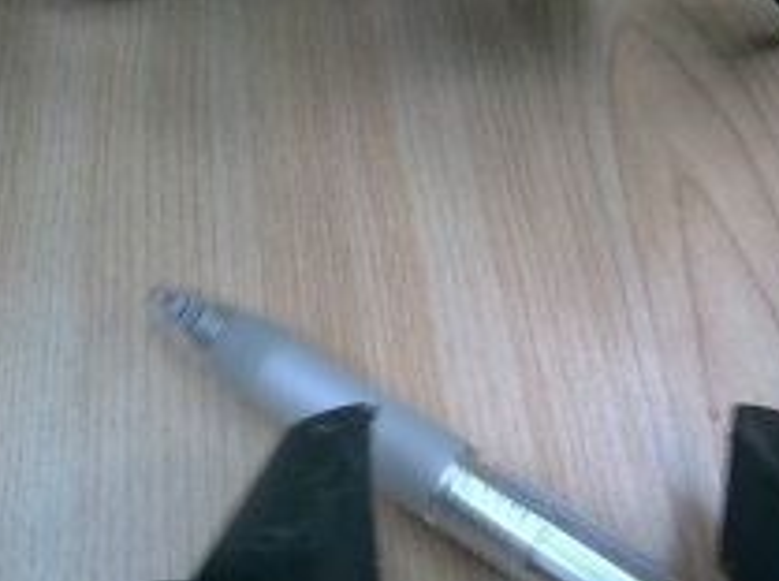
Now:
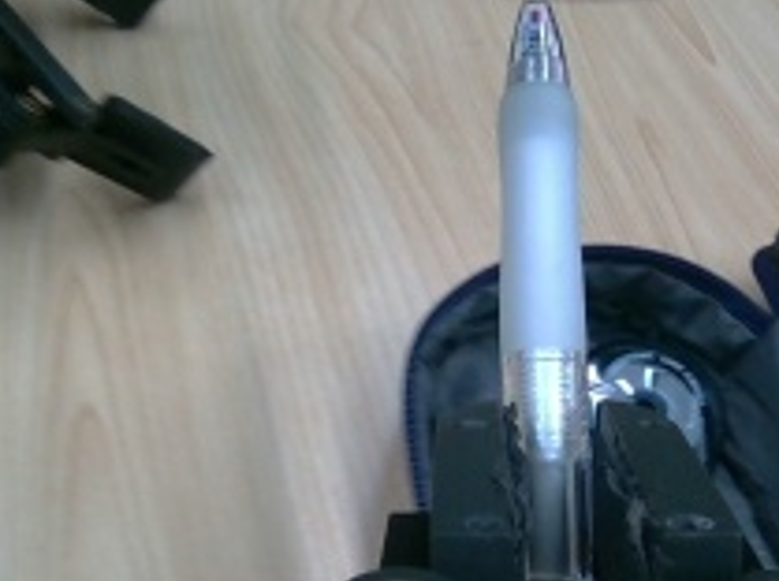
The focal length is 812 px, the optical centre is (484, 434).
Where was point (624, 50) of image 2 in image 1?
out of view
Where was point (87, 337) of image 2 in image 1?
[739, 294]
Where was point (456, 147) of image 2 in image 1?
out of view
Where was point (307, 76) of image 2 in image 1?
out of view
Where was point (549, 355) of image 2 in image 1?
moved
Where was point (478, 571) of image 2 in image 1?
on the gripper
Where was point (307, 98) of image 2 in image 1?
out of view
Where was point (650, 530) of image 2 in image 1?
on the gripper
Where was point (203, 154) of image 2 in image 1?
out of view
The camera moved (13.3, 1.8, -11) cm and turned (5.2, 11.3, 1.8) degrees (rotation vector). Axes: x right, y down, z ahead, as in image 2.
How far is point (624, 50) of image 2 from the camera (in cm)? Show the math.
Same point in image 1: out of view, so can't triangulate
Depth by eye ~ 36.0 cm
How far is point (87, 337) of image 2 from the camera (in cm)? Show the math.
Same point in image 1: (739, 294)
Lens distortion: small
Without the rotation = (739, 294) rotated by (-5.2, -11.3, -1.8) degrees = (566, 368)
Parallax in x = 566 - 87 = 479 px
Pixels from centre = 566 - 484 = 82 px
Depth = (focal length * move right - pixels from centre * move ahead) / parallax = (812 * 13.3 - 82 * (-11)) / 479 = (10799.6 - (-902)) / 479 = 11701.6 / 479 = 24.4 cm
